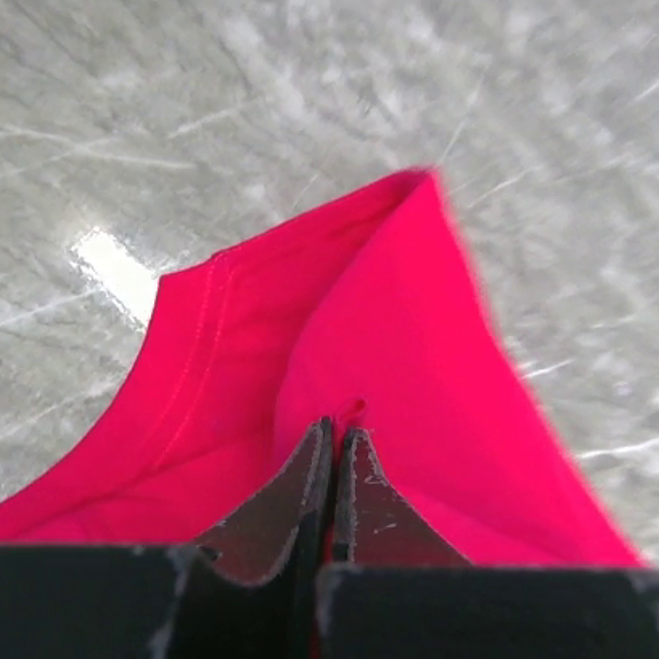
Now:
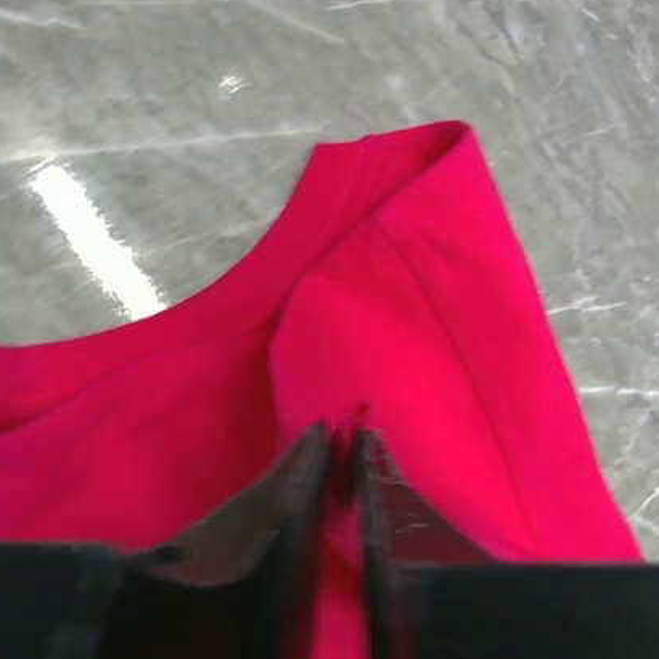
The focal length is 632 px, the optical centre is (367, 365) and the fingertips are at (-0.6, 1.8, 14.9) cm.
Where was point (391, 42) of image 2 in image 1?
[245, 151]
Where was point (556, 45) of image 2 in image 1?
[443, 102]
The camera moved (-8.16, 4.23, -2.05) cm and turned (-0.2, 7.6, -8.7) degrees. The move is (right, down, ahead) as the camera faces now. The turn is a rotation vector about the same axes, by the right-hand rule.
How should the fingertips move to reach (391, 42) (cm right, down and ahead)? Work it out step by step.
In image 1: (245, 151)
Lens distortion: small
Without the rotation = (245, 151) rotated by (0.2, -7.6, 8.7) degrees = (191, 119)
Parallax in x = 191 − 391 = -200 px
Pixels from centre = 191 − 367 = -176 px
Depth = (focal length × move right − pixels from centre × move ahead) ÷ parallax = (632 × (-8.16) − (-176) × (-2.05)) ÷ (-200) = (-5157.12 − 360.8) ÷ (-200) = -5517.92 ÷ (-200) = 27.6 cm
Right of the camera ≈ 1.1 cm
Down from the camera ≈ -14.3 cm
Offset = (right, down, depth) − fingertips = (1.1, -14.3, 27.6) − (-0.6, 1.8, 14.9) = (1.7, -16.1, 12.7) cm
Between the fingers? no
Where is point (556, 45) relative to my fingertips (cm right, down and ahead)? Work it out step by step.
In image 1: (443, 102)
Lens distortion: small
Without the rotation = (443, 102) rotated by (0.2, -7.6, 8.7) degrees = (398, 110)
Parallax in x = 398 − 556 = -158 px
Pixels from centre = 398 − 367 = 31 px
Depth = (focal length × move right − pixels from centre × move ahead) ÷ parallax = (632 × (-8.16) − 31 × (-2.05)) ÷ (-158) = (-5157.12 − (-63.55)) ÷ (-158) = -5093.57 ÷ (-158) = 32.2 cm
Right of the camera ≈ 9.8 cm
Down from the camera ≈ -16.5 cm
Offset = (right, down, depth) − fingertips = (9.8, -16.5, 32.2) − (-0.6, 1.8, 14.9) = (10.4, -18.3, 17.3) cm
Between the fingers? no
